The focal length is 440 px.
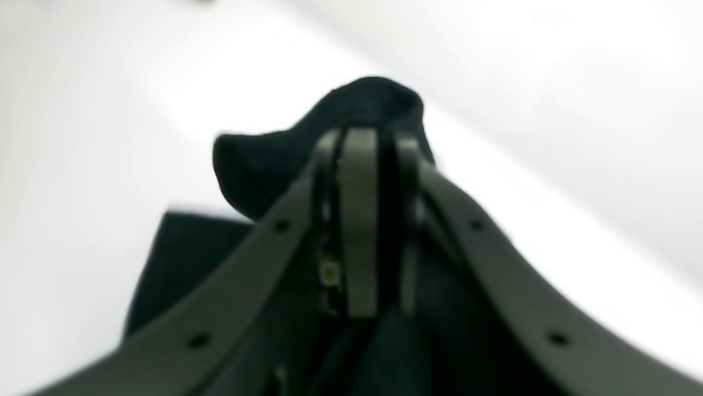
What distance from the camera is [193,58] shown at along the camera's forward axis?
1.636ft

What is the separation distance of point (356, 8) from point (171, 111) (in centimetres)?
33.0

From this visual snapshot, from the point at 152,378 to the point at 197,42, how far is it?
531 millimetres

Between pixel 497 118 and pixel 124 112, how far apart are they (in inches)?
17.71

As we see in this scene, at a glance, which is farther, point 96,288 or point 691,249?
point 691,249

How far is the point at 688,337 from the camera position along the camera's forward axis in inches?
18.04

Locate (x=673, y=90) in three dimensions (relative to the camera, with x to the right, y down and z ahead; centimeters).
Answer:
(35.7, -11.9, 45.5)

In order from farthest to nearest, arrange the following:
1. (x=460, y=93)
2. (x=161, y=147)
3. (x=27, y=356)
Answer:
(x=460, y=93), (x=161, y=147), (x=27, y=356)

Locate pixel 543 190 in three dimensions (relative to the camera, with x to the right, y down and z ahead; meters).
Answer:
(0.244, -0.009, 0.538)

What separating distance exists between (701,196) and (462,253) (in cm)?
57.4

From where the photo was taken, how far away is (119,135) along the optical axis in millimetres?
410

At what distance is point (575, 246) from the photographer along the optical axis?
1.617 feet

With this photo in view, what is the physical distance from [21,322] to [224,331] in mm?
321

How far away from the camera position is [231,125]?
0.45 metres

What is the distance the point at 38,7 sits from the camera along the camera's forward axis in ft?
1.60

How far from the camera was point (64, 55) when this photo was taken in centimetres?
45.5

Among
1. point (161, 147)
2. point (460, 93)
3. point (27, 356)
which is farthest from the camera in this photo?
point (460, 93)

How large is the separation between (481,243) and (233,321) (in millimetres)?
42

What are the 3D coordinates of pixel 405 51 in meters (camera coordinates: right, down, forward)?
(0.080, -0.213, 0.624)

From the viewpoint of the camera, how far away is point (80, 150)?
39.1cm

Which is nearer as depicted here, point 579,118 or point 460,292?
point 460,292

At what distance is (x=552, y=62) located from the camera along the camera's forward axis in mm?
514

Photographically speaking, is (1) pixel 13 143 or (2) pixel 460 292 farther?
(1) pixel 13 143
